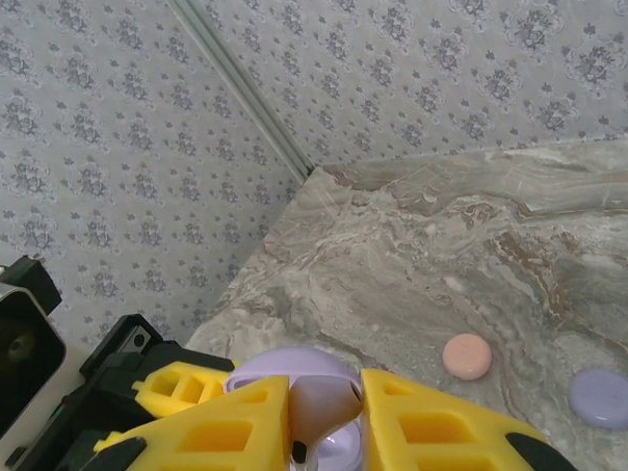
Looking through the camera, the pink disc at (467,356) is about 0.412 m away.
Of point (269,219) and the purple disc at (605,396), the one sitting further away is point (269,219).
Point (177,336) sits 0.795 m from the camera.
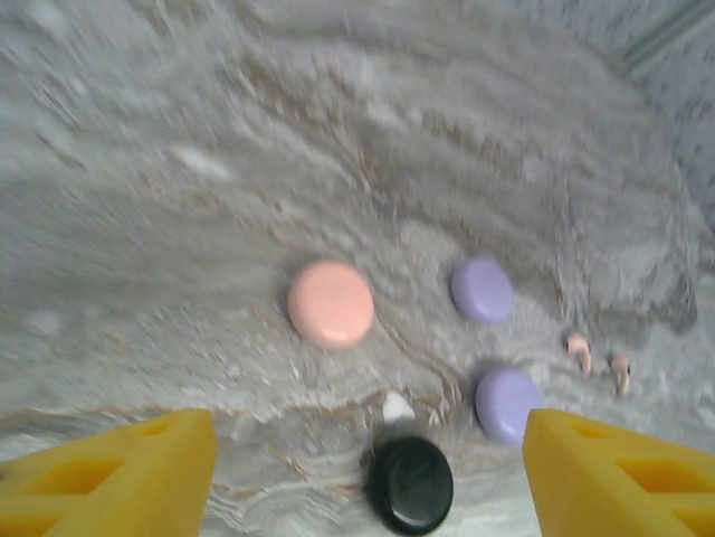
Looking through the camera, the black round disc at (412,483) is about 0.222 m away.
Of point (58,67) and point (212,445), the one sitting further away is point (58,67).
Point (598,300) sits 0.400 m from the camera.
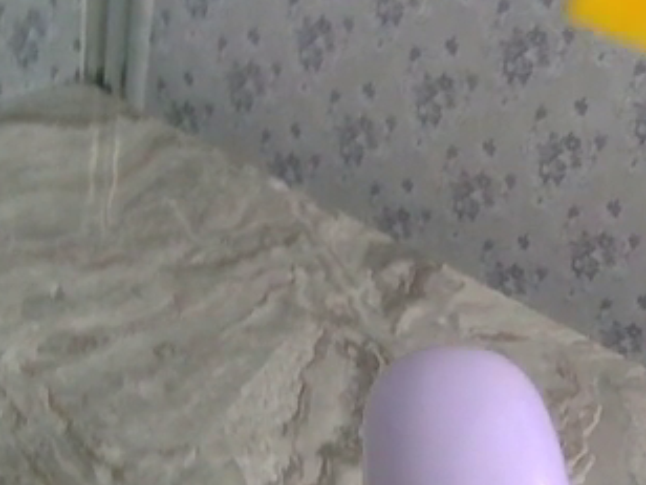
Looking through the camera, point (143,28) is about 0.815 m away.
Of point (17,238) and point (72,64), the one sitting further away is point (72,64).
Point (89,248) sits 0.592 m from the camera.
